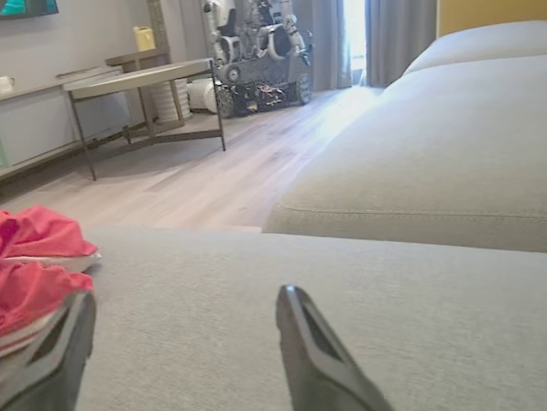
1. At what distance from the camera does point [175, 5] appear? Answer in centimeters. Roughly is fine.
About 382 cm.
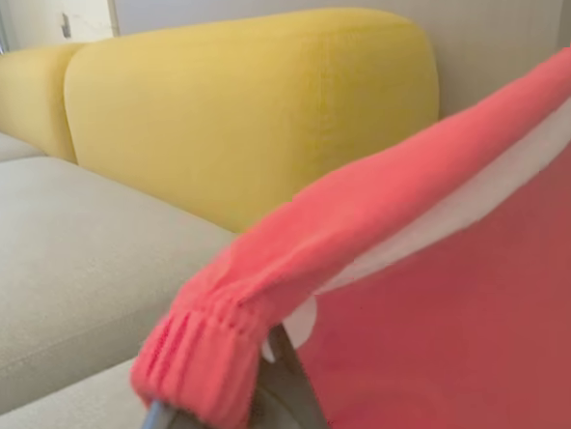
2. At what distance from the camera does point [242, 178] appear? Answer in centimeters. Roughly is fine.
About 83 cm.
